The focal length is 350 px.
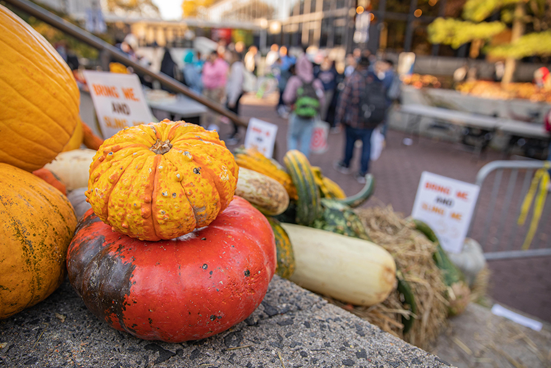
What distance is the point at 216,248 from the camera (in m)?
1.21

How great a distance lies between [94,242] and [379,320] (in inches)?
66.8

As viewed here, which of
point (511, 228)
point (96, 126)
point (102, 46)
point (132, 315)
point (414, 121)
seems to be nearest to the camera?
point (132, 315)

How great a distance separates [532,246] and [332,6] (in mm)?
20894

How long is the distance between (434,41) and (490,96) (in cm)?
555

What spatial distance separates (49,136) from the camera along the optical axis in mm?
1452

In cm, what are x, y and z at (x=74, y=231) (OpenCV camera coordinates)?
(-82, 19, 143)

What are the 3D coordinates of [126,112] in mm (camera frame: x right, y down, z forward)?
(-1104, -531, 2605)

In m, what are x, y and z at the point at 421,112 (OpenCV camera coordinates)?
(4.85, -2.40, 11.97)

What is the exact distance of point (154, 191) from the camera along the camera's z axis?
1.08 meters

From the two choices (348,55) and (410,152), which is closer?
(410,152)

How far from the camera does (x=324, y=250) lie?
2087 mm

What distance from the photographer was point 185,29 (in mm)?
38129

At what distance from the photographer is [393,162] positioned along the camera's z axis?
9.34m

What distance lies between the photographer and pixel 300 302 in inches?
62.4

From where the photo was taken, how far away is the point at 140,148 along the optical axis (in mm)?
1169

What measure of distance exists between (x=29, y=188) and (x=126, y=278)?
55cm

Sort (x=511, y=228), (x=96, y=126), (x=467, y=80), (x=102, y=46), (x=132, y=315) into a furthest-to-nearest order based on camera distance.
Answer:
(x=467, y=80) → (x=511, y=228) → (x=96, y=126) → (x=102, y=46) → (x=132, y=315)

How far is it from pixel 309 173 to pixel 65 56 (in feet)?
36.3

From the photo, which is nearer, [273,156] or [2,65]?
[2,65]

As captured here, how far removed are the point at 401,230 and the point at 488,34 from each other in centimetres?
1506

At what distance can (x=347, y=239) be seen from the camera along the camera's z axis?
2202 millimetres
